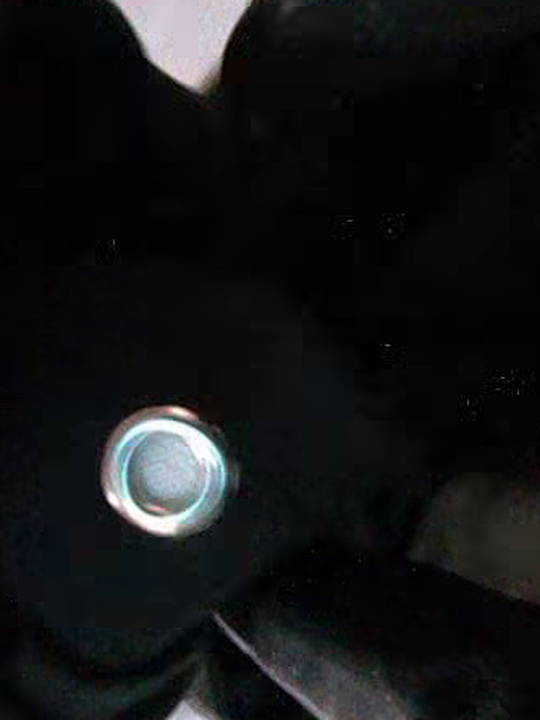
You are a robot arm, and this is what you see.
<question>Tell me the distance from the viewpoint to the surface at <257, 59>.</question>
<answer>3.2 inches</answer>
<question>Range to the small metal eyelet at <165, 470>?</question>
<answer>2.8 inches</answer>
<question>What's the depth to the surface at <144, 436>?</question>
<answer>2.8 inches</answer>
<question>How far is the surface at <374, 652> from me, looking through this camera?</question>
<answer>2.5 inches</answer>
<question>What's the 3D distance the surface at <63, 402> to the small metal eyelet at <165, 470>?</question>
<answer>0.5 inches</answer>
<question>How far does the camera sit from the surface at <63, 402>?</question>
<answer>2.7 inches</answer>
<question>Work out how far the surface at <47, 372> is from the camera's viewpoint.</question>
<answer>2.7 inches</answer>
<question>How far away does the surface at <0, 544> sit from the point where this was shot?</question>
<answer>2.7 inches</answer>
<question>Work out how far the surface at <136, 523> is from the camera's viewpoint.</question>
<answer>2.8 inches</answer>
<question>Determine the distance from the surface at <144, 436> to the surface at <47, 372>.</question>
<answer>0.5 inches</answer>
